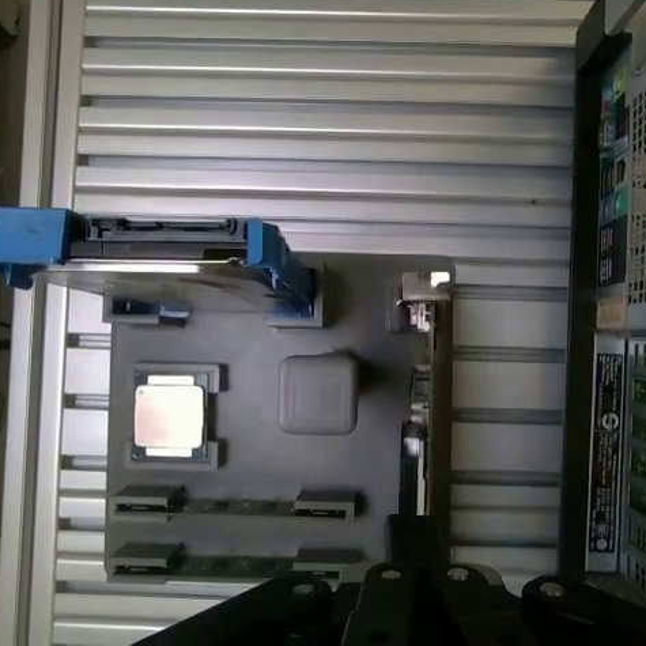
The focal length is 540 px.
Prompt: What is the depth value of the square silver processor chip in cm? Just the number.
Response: 32.3

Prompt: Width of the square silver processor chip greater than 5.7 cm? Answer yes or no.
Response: no

